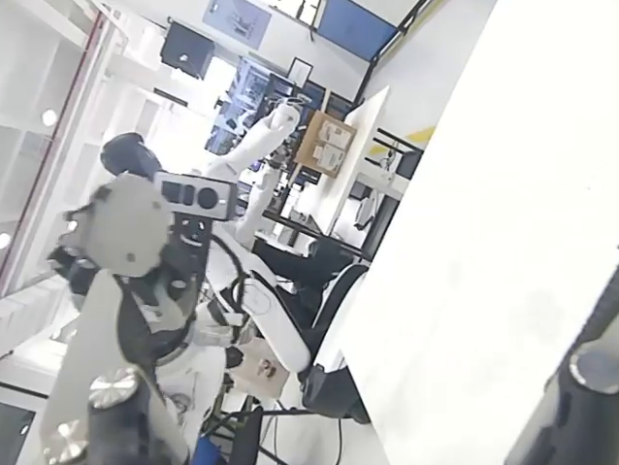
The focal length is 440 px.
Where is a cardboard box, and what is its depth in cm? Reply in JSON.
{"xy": [325, 144], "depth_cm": 182.2}
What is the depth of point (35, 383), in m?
5.014
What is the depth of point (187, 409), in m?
0.407
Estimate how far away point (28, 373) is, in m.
4.982
